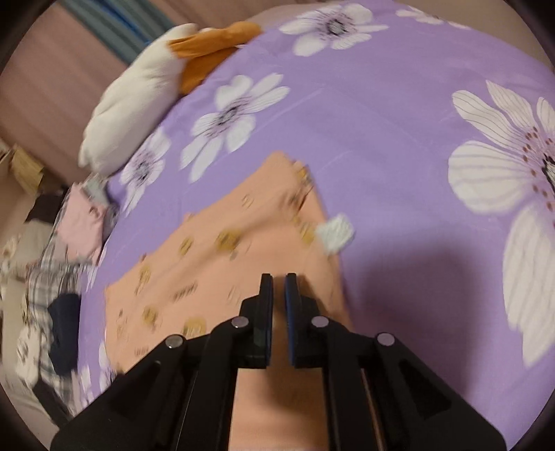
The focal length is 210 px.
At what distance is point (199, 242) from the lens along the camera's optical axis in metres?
0.19

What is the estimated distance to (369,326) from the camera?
0.10 meters

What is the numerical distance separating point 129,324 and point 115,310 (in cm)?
7.7

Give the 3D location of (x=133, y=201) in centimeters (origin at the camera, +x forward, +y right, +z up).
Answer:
(43.7, -36.0, 6.4)

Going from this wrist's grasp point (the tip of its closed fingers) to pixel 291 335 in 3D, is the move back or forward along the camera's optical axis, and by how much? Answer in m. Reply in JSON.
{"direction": "back", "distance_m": 0.054}

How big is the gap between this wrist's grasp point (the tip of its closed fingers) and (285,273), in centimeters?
1.0

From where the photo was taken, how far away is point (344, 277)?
122 mm

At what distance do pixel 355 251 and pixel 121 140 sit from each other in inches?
22.88

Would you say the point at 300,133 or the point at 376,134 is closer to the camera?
the point at 376,134

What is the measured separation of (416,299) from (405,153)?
4.11 inches

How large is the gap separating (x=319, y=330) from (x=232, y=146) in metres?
0.26

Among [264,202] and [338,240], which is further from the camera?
[264,202]

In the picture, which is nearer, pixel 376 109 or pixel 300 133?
pixel 376 109

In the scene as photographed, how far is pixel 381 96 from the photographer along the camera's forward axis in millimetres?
169

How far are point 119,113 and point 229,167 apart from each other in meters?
0.39

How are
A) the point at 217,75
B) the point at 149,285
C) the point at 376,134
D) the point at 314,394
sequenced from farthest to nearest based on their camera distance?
the point at 217,75, the point at 149,285, the point at 376,134, the point at 314,394

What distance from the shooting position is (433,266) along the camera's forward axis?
0.311ft

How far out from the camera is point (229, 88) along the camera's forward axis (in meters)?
0.37

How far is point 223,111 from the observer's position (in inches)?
13.96

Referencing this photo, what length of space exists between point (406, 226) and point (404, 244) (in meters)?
0.01

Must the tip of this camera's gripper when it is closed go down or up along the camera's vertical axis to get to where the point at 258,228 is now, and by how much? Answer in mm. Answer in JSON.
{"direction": "up", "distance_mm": 35}

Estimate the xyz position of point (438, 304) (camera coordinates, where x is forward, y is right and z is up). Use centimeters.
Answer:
(8.4, 8.7, -4.2)

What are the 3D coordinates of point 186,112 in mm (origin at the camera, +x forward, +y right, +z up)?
(397, -207, 257)

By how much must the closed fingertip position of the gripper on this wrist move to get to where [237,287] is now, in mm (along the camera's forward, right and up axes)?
(21, -31, -8)

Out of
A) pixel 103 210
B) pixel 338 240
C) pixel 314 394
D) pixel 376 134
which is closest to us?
pixel 314 394

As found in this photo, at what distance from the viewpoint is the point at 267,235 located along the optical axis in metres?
0.16

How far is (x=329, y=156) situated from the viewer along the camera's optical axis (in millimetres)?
172
